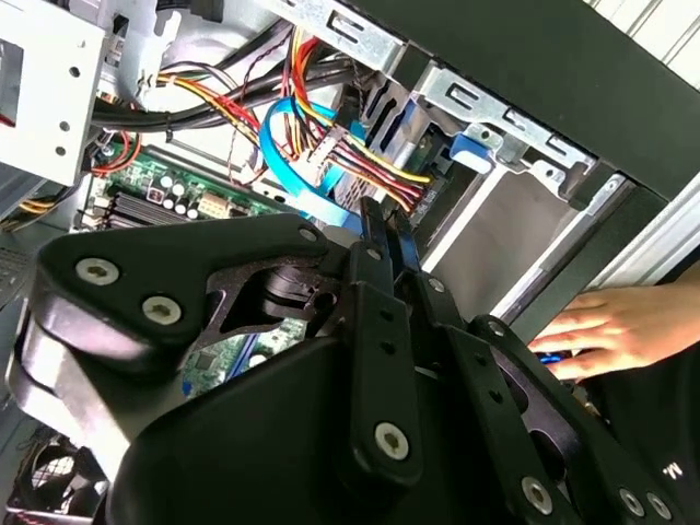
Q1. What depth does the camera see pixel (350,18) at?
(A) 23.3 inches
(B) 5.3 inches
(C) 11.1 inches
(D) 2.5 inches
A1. B

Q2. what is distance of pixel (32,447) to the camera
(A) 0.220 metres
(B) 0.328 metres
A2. B

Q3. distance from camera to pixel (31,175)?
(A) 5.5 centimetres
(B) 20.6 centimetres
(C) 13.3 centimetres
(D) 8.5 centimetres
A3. B

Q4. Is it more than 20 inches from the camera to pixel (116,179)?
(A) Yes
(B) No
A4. B

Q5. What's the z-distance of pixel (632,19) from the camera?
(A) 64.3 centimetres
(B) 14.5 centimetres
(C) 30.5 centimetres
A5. C

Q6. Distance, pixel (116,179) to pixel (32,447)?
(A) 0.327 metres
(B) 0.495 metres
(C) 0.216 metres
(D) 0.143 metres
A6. C

